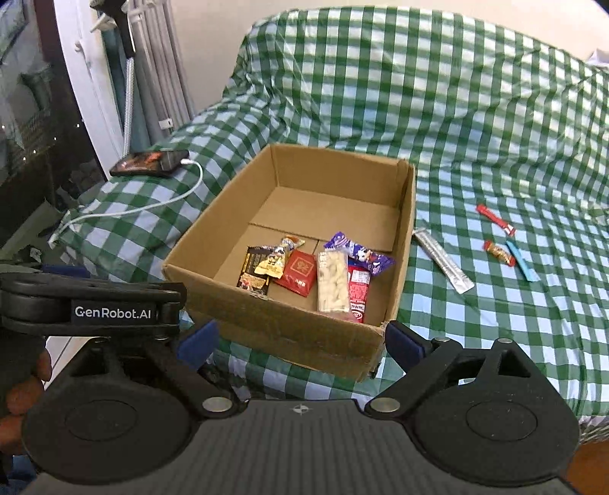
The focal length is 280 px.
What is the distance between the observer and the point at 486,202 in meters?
0.567

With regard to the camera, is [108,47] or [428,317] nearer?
[428,317]

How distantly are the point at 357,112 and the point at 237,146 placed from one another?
345 millimetres

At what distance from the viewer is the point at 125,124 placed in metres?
0.693

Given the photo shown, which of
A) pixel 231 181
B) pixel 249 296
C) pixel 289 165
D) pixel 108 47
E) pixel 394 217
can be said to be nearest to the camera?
pixel 249 296

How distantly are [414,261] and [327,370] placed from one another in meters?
0.250

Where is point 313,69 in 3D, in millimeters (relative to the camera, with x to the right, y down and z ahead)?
(31, -505, 660)

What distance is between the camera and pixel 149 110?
0.788 metres

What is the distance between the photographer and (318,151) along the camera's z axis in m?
0.516

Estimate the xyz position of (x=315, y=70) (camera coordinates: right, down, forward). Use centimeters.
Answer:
(3.8, -50.2, 65.9)

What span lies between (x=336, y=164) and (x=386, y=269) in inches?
8.94

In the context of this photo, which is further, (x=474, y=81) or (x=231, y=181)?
(x=474, y=81)

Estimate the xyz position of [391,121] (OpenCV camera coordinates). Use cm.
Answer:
(24.2, -35.6, 67.8)

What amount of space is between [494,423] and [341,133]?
792 mm

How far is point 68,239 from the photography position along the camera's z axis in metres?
0.328

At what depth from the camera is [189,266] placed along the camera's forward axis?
379 mm

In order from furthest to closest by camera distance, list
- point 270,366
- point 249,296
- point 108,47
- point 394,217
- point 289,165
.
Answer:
point 108,47 > point 289,165 > point 394,217 > point 270,366 > point 249,296

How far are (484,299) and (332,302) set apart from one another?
0.883 feet

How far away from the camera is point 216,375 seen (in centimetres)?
41.0

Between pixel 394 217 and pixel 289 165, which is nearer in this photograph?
pixel 394 217

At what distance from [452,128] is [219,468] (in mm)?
807

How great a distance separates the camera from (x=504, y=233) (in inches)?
19.61

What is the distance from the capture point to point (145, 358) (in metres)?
0.076
